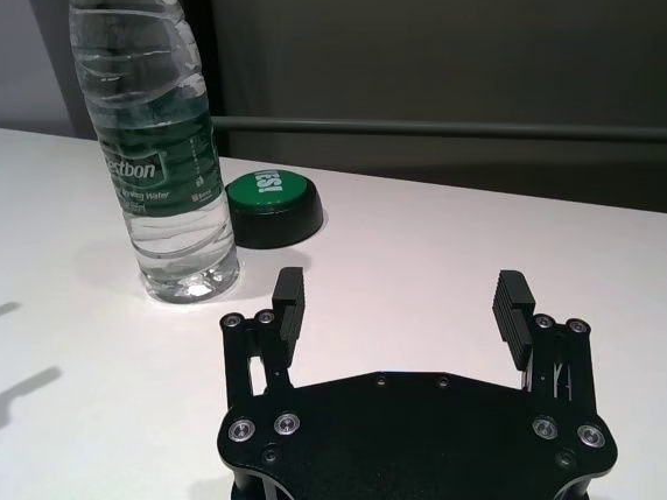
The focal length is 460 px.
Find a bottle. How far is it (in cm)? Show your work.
Position in the image: (138, 62)
Opposite edges: (97, 132), (207, 101)
Apparent size = √((207 - 97)² + (132 - 101)²) = 114 px
Real size ≈ 5.7 cm
Depth = focal length × real size / apparent size = 460 × 5.7 / 114 = 23.0 cm
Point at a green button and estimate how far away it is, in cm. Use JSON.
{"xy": [267, 188], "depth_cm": 35.5}
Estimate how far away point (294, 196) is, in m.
0.352
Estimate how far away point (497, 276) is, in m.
0.313
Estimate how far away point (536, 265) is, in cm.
32.6
